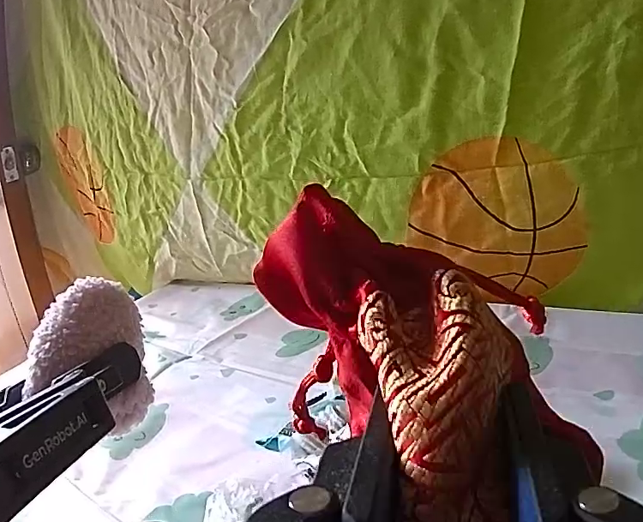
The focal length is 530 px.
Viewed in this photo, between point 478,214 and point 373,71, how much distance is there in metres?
0.140

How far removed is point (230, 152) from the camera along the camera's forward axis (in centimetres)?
51.2

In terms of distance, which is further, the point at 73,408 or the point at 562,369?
the point at 562,369

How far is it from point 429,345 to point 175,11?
0.505 meters

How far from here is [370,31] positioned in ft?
1.257

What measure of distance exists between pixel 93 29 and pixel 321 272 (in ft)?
2.005

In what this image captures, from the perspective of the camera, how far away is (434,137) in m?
0.387

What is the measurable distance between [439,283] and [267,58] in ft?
1.250

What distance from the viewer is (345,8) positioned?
388 mm

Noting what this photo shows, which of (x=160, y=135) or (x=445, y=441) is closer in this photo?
(x=445, y=441)

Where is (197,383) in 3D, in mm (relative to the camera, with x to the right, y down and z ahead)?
(-104, 98, 416)

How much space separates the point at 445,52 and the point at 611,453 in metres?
0.292

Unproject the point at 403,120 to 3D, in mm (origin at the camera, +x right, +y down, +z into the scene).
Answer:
(61, -109, 395)

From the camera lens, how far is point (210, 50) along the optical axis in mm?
481

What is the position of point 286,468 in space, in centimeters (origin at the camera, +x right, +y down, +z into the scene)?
(-2.5, 12.1, 29.6)

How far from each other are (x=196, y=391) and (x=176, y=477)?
10.5 centimetres

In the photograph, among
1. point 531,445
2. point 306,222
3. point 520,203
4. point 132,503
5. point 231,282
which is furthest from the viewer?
point 231,282

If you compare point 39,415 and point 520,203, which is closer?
point 39,415

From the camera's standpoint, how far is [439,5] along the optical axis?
1.134 ft

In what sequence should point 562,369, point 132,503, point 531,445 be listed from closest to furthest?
point 531,445
point 132,503
point 562,369

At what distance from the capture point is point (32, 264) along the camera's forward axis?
791 mm

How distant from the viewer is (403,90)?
385 millimetres

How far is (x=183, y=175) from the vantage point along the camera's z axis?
0.564m
